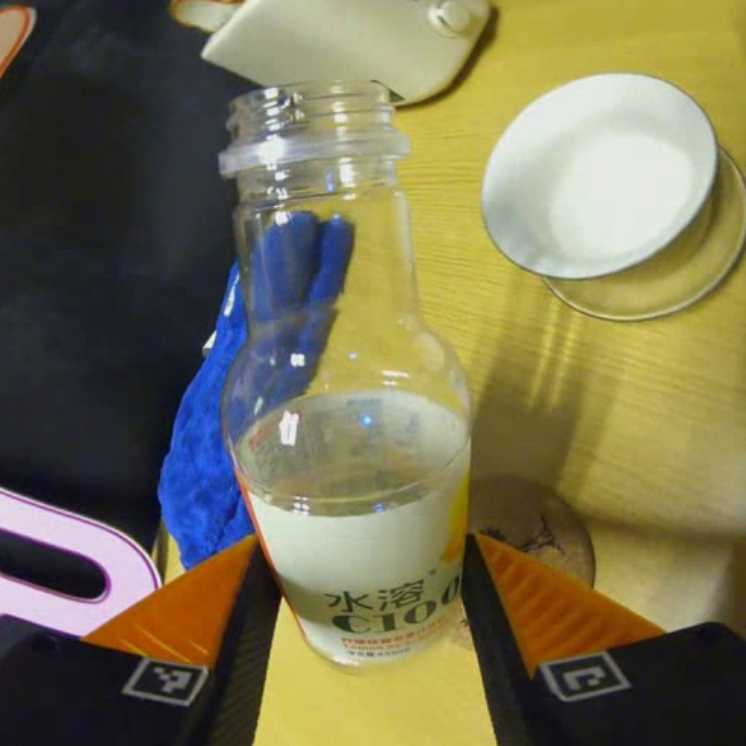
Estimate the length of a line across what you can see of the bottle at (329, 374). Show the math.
Physical size ≈ 4.9 cm
Opposite edges: (223, 400), (448, 346)
Apparent size = √((448 - 223)² + (400 - 346)²) = 231 px
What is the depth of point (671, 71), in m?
0.168
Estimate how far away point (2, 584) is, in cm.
38.0
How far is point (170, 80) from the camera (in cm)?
39.7
